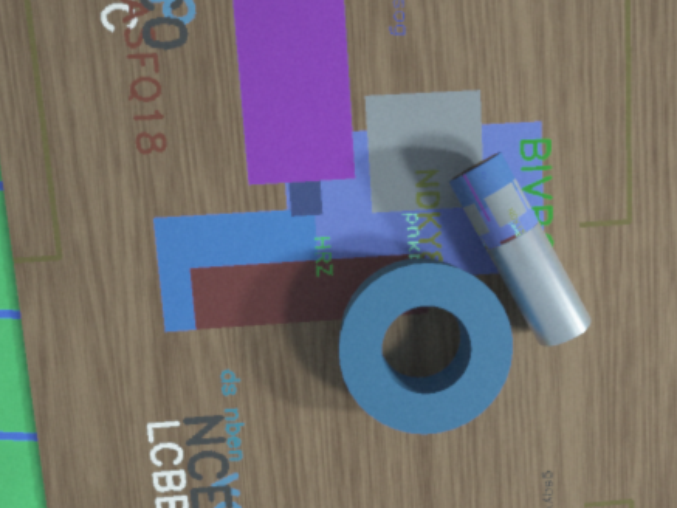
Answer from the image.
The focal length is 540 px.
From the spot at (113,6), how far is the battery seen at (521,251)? about 6.6 inches
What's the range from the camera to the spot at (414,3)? about 7.7 inches
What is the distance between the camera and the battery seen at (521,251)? about 7.2 inches
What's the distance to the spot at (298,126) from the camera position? about 7.9 inches
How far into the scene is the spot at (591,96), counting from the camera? about 7.8 inches
